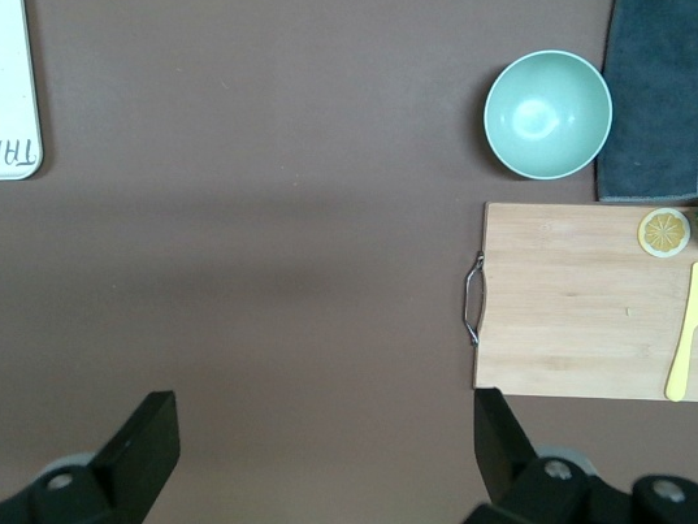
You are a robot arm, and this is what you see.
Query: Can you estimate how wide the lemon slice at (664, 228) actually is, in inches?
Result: 2 inches.
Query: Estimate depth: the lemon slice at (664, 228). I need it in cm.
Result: 57 centimeters.
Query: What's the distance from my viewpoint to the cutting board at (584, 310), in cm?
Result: 59 centimeters.
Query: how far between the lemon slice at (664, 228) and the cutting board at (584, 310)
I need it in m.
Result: 0.13 meters.
